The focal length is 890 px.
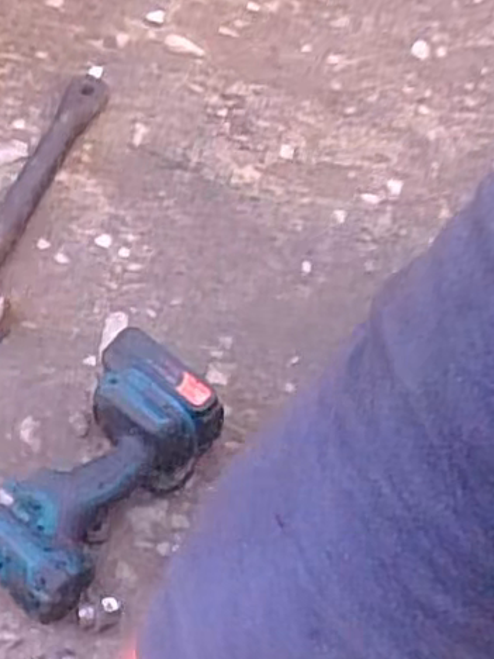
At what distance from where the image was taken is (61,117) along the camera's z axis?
0.959 meters

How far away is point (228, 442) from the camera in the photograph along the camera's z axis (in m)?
0.794

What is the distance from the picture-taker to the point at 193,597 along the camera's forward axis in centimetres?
23.7

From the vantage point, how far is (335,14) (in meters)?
1.115

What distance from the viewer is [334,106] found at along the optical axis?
1041mm

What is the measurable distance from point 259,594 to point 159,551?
0.530m

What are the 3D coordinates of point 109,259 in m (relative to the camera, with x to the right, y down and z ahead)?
(-0.139, -0.068, 0.897)

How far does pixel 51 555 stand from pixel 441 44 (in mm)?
751

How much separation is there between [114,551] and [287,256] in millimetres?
364

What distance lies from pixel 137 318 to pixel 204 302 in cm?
7.0

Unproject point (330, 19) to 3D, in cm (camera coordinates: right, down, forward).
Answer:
(8.8, -35.0, 111.1)

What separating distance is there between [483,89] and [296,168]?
0.795 ft

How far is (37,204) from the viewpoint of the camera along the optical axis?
0.912 m

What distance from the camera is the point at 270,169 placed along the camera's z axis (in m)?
0.991

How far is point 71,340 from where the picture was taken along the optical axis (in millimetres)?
838

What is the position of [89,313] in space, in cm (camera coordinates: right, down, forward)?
(-15.3, -1.5, 85.7)

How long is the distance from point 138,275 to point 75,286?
64 mm

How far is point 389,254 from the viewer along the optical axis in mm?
949
